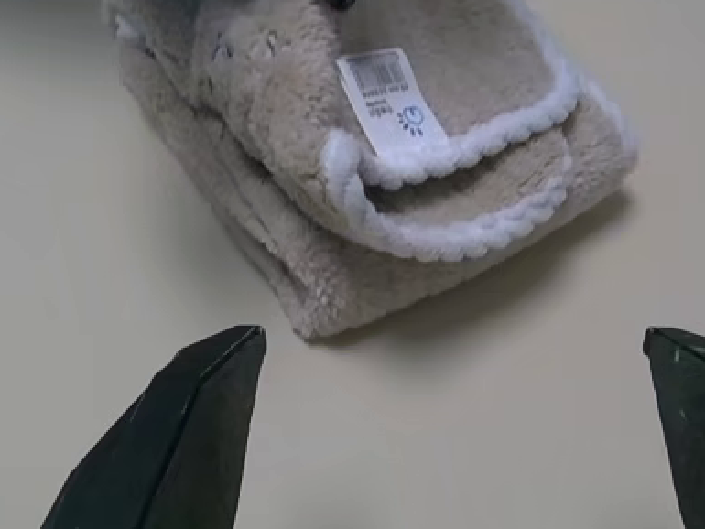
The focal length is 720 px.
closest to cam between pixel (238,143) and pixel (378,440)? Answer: pixel (378,440)
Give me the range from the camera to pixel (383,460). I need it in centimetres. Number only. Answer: 18.9
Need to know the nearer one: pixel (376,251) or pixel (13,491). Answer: pixel (13,491)
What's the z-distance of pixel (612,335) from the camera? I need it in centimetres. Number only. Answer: 22.5
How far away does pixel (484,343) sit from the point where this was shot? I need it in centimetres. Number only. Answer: 21.7
